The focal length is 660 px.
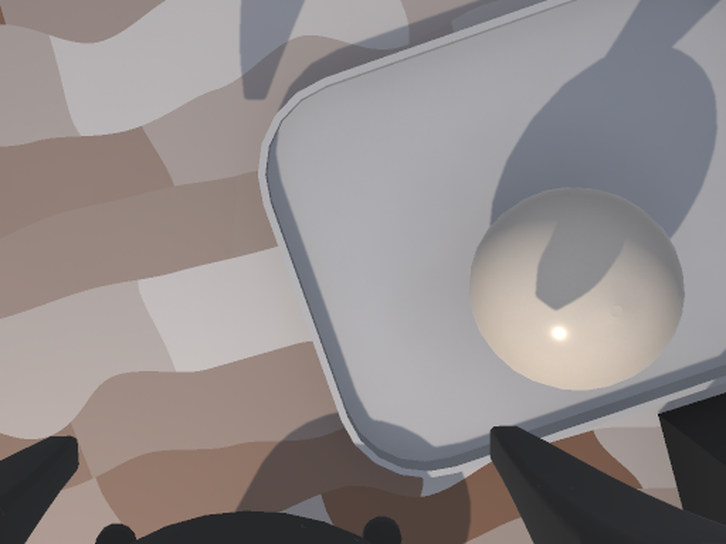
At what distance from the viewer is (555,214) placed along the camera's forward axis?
0.655ft

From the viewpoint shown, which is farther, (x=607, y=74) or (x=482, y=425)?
(x=482, y=425)

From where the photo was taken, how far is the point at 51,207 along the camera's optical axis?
0.24 m

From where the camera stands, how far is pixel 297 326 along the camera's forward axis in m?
0.26

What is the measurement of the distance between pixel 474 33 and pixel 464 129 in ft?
0.11

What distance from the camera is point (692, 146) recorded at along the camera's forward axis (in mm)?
250

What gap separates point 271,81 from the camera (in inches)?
9.36

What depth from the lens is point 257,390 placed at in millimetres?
258

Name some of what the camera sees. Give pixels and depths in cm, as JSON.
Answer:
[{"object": "ball", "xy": [576, 288], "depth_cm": 18.9}, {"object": "tray", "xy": [505, 129], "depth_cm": 24.4}]

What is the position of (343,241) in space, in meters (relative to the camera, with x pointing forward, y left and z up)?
(0.247, 0.007, 0.012)

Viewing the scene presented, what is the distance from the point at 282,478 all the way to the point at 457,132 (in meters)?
0.15

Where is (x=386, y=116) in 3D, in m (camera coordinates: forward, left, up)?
(0.240, -0.009, 0.057)

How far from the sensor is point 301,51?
0.776 feet

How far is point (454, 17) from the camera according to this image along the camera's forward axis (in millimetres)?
238

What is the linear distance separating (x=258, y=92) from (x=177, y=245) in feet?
0.21

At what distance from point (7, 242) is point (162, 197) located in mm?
61
